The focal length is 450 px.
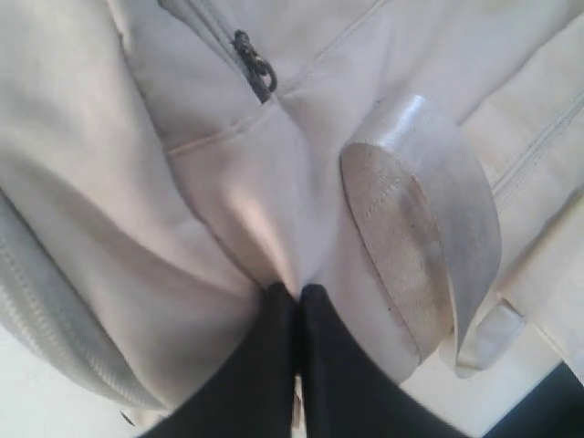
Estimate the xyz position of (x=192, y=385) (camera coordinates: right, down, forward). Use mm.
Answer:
(-27, 53, 128)

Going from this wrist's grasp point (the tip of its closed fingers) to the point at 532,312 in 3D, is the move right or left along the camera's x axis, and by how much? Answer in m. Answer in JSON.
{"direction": "right", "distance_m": 0.135}

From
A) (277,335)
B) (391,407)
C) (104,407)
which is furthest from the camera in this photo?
(104,407)

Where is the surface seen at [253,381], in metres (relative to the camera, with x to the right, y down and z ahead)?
(-0.006, 0.030, 0.074)

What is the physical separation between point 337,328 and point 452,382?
7.65 inches

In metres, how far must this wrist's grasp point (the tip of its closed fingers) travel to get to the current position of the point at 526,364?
0.203

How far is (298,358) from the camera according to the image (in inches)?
3.92

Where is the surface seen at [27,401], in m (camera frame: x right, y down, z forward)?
(-0.130, 0.101, 0.225)

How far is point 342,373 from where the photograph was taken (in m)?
0.076

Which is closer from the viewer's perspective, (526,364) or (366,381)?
(366,381)

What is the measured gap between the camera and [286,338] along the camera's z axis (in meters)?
0.089

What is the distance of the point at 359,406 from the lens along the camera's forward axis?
0.218ft

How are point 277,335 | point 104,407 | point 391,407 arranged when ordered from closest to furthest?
point 391,407 < point 277,335 < point 104,407

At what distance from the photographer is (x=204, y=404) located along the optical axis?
2.64 inches

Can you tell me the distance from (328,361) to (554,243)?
0.773 feet

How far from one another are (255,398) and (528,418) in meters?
0.250

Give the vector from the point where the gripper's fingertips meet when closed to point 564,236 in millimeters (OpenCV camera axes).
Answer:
(159, -10, 146)

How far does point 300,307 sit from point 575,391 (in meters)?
0.241

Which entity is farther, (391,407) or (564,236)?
(564,236)

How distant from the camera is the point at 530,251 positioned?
26.4cm

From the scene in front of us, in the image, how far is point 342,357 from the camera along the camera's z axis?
8.1cm

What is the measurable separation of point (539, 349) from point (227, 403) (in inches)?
10.02

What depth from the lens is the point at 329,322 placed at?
0.094 m

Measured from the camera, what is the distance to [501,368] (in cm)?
25.8

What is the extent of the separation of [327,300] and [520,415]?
0.704 feet

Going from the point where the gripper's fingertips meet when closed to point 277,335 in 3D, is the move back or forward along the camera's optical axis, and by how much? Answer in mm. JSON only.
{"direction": "back", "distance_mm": 31}

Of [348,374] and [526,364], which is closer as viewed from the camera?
[348,374]
